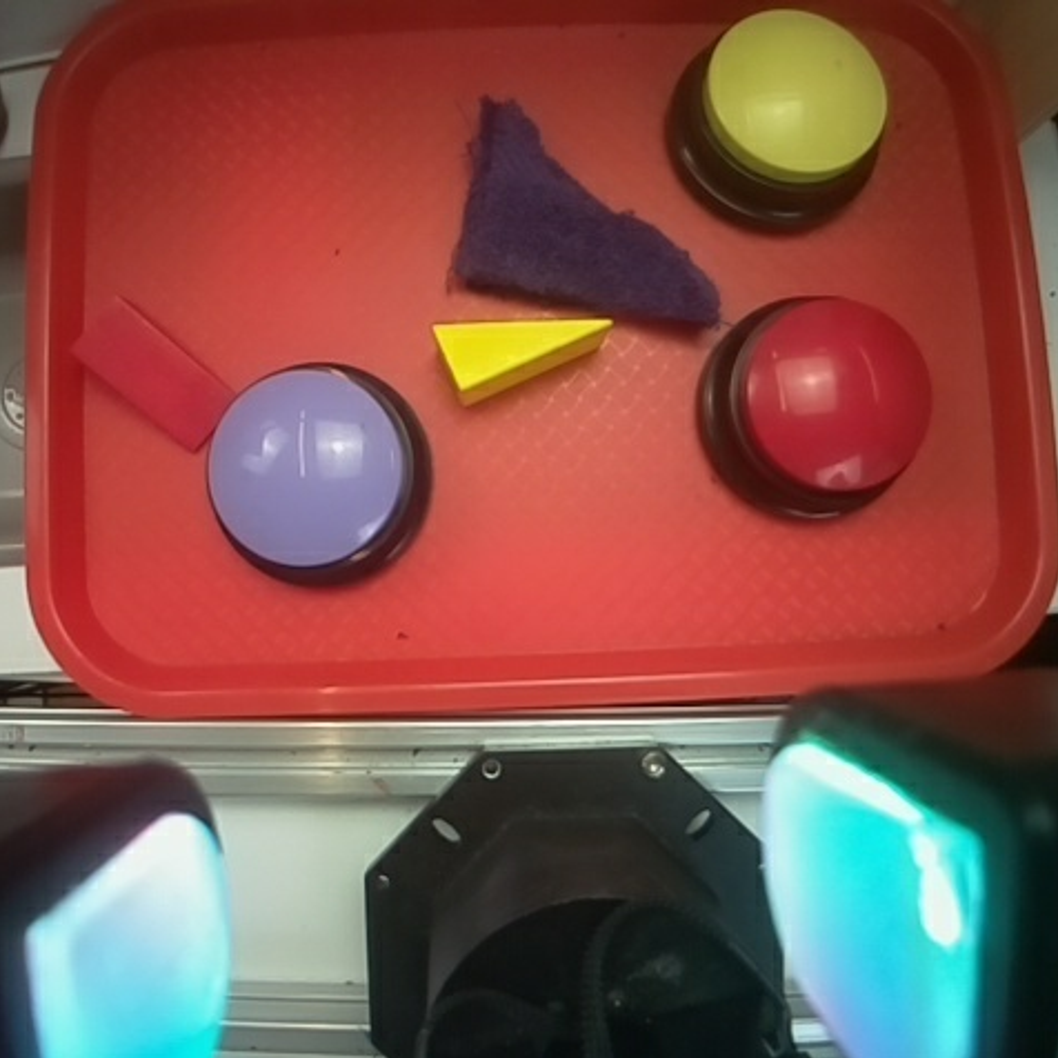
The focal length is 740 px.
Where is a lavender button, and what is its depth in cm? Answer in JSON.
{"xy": [314, 467], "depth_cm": 25.6}
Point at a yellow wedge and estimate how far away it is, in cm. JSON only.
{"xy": [516, 354], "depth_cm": 26.2}
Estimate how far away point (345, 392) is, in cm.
26.0
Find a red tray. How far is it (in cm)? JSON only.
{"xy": [543, 625], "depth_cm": 28.8}
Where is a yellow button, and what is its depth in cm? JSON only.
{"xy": [792, 107], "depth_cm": 26.5}
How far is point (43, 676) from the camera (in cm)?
28.3
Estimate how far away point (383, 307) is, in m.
0.29
